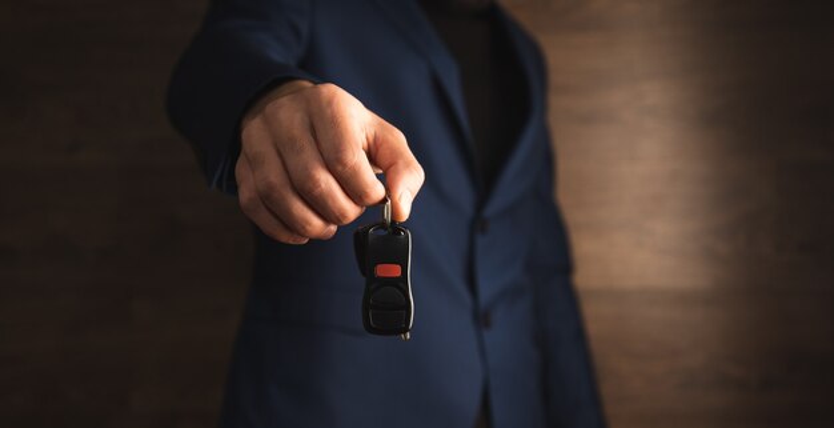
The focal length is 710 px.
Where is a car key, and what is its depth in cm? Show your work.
Position in the image: (385, 276)
Opposite edges: (385, 198), (391, 335)
Size in the image = √((391 − 385)² + (335 − 198)²) = 137 px
Actual size ≈ 7.9 cm
Distance from the camera = focal length × actual size / size in the image = 710 × 7.9 / 137 = 40.9 cm
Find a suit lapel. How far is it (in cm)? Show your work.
Position in the image: (526, 132)
Opposite edges: (508, 204), (518, 26)
Size in the image = √((518 − 508)² + (204 − 26)²) = 178 px
Actual size ≈ 19.8 cm
Distance from the camera = focal length × actual size / size in the image = 710 × 19.8 / 178 = 79.0 cm
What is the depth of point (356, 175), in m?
0.377
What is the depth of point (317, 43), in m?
0.678
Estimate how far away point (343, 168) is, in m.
0.379
